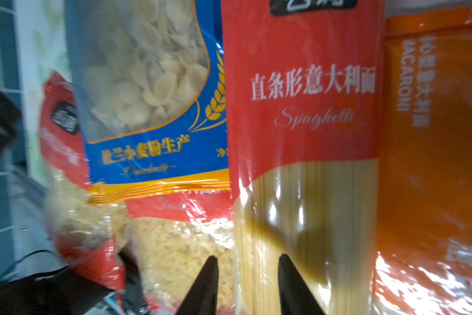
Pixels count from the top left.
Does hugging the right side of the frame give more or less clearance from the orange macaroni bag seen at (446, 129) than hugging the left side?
less
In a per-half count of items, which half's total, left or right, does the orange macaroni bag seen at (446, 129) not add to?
left
